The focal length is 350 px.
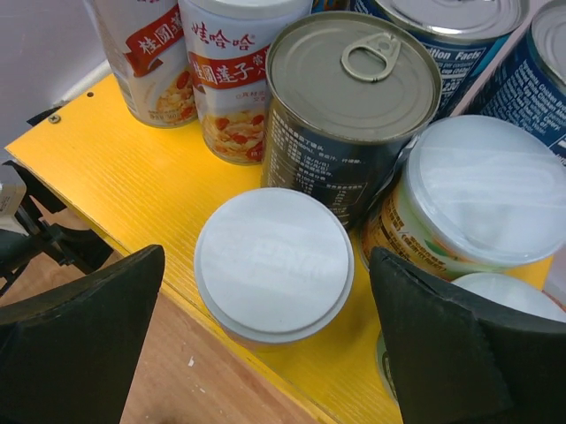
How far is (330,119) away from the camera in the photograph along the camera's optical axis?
0.134 metres

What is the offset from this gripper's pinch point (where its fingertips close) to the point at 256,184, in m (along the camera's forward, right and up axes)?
(0.090, -0.010, 0.037)

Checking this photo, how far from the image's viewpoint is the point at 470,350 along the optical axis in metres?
0.071

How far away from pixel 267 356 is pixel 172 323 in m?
0.375

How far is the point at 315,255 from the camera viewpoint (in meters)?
0.128

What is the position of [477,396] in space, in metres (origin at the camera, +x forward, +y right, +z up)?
(0.069, 0.040, -0.038)

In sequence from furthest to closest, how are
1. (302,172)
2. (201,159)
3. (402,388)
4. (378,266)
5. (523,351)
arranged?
(201,159), (302,172), (378,266), (402,388), (523,351)

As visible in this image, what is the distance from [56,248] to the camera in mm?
409

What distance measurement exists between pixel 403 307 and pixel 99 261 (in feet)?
1.443

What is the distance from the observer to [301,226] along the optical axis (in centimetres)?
13.4

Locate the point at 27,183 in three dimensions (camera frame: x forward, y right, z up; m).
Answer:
(0.419, -0.311, 0.032)

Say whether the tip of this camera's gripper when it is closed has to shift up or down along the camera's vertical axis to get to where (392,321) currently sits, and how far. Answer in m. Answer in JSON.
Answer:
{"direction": "down", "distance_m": 0.020}

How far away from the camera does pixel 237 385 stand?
1.608 feet

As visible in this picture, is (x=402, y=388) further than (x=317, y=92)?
No

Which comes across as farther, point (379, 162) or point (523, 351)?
point (379, 162)

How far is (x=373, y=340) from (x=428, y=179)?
104mm

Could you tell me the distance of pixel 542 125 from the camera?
0.521 ft

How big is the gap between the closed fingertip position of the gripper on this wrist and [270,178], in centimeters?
5.5

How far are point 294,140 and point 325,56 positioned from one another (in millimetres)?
41

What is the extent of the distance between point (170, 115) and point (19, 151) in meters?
0.105

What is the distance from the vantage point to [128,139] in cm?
24.6

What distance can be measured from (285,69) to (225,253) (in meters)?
0.080

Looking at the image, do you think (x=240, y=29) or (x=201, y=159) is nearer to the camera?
(x=240, y=29)

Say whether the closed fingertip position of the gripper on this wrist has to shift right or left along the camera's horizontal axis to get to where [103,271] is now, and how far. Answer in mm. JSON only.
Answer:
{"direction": "left", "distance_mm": 52}

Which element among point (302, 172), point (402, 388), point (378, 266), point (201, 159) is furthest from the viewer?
point (201, 159)

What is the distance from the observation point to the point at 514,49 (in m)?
0.169

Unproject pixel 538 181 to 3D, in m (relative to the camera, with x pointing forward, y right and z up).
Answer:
(0.150, 0.114, 0.012)
